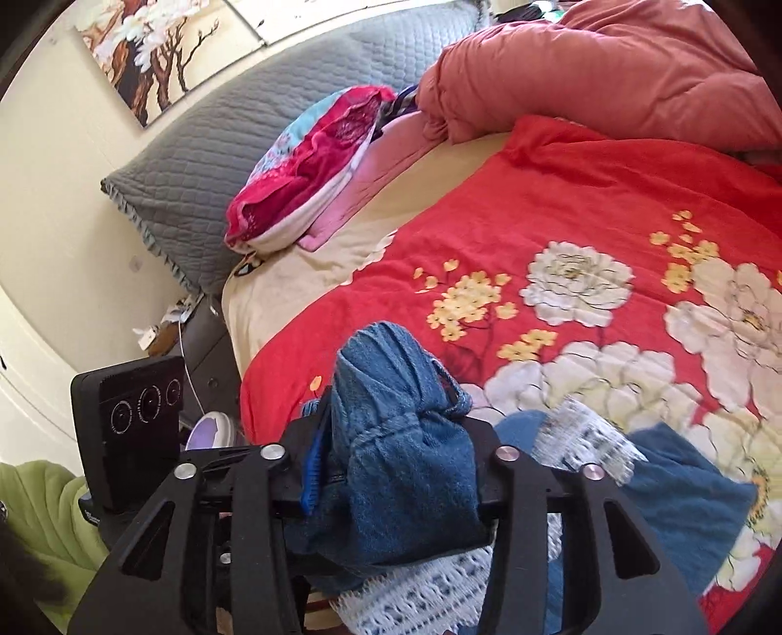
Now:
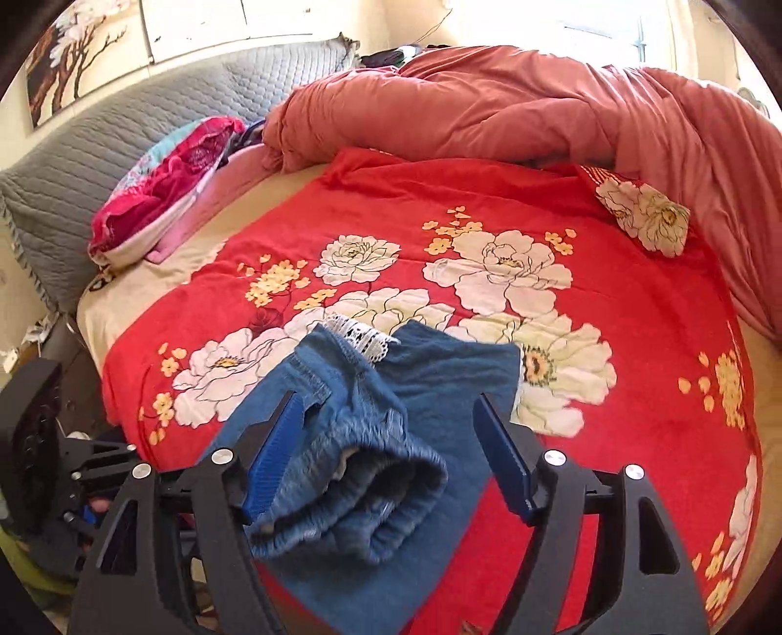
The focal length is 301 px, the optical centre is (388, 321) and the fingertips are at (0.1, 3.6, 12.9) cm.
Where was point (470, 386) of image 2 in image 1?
[696, 538]
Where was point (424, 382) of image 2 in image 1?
[658, 523]
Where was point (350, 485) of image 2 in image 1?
out of view
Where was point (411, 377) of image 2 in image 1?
[648, 514]
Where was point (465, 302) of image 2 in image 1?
[712, 384]
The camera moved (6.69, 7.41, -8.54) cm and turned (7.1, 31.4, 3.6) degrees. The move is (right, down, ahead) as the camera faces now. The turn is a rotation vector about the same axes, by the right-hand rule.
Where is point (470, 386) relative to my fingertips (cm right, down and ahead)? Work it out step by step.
Same point in image 1: (696, 538)
Lens distortion: too large to triangulate
Depth ≈ 20.5 cm
Right of the camera ≈ 5.9 cm
Down from the camera ≈ 4.6 cm
From the fingertips = (right, down, depth) − fingertips = (5.9, 4.6, 20.5) − (0.1, 3.6, 12.9) = (5.8, 1.0, 7.6) cm
Between the fingers? no
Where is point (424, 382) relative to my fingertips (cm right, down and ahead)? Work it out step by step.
Same point in image 1: (658, 523)
Lens distortion: too large to triangulate
Depth ≈ 21.7 cm
Right of the camera = (x − centre x) × depth / focal length = (424 − 388) × 21.7 / 301 = 2.6 cm
Down from the camera = (y − centre y) × depth / focal length = (382 − 321) × 21.7 / 301 = 4.4 cm
From the fingertips = (right, down, depth) − fingertips = (2.6, 4.4, 21.7) − (0.1, 3.6, 12.9) = (2.5, 0.8, 8.8) cm
Between the fingers? no
